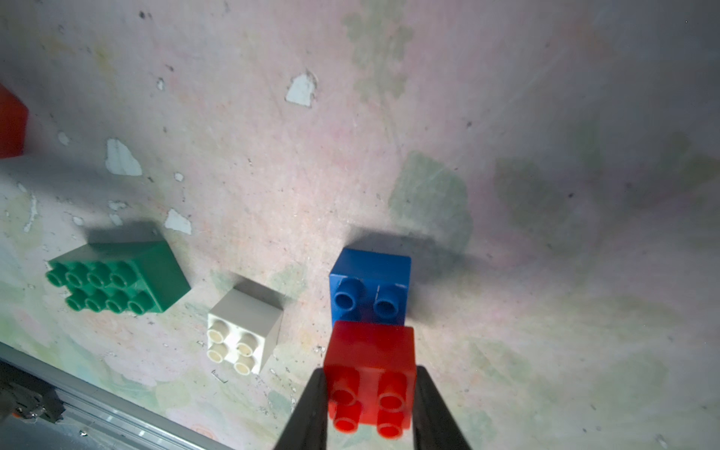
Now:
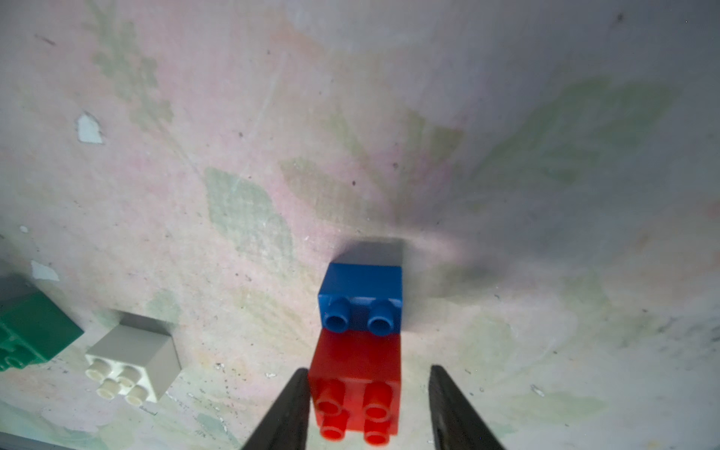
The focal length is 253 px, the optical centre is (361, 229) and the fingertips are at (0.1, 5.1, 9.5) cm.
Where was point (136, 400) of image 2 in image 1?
[245, 369]
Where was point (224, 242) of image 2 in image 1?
[391, 228]
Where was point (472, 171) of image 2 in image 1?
[712, 209]
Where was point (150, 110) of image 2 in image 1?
[380, 82]
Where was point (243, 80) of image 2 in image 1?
[502, 69]
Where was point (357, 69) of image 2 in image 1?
[640, 78]
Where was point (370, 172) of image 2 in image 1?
[596, 188]
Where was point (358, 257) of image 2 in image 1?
[533, 271]
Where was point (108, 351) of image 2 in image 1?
[229, 315]
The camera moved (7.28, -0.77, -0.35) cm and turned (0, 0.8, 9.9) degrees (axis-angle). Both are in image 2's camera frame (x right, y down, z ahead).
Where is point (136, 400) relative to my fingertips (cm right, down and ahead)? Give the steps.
In image 1: (245, 369)
Lens distortion: small
With the camera's turn undone = (245, 369) rotated by (0, -0.8, -9.9) degrees = (267, 388)
Disparity in x = 267 − 136 = 131 px
Pixels from centre = 267 − 361 = -94 px
Depth = (focal length × move right − pixels from centre × move ahead) / disparity = (253 × 7.28 − (-94) × (-0.35)) / 131 = (1841.84 − 32.9) / 131 = 1808.94 / 131 = 13.8 cm
Right of the camera ≈ -12.3 cm
Down from the camera ≈ 8.7 cm
From the fingertips = (right, down, depth) − fingertips = (-12.3, 8.7, 13.8) − (0.1, 5.1, 9.5) = (-12.4, 3.6, 4.3) cm
Is that point where the fingertips would close? no
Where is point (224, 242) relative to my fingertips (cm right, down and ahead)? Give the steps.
In image 1: (391, 228)
Lens distortion: small
With the camera's turn undone = (391, 228) rotated by (0, -0.8, -9.9) degrees = (387, 223)
Disparity in x = 387 − 224 = 163 px
Pixels from centre = 387 − 361 = 26 px
Depth = (focal length × move right − pixels from centre × move ahead) / disparity = (253 × 7.28 − 26 × (-0.35)) / 163 = (1841.84 − (-9.1)) / 163 = 1850.94 / 163 = 11.4 cm
Right of the camera = (x − centre x) × depth / focal length = (224 − 361) × 11.4 / 253 = -6.2 cm
Down from the camera = (y − centre y) × depth / focal length = (242 − 229) × 11.4 / 253 = 0.6 cm
From the fingertips = (right, down, depth) − fingertips = (-6.2, 0.6, 11.4) − (0.1, 5.1, 9.5) = (-6.3, -4.5, 1.9) cm
Is that point where the fingertips would close? no
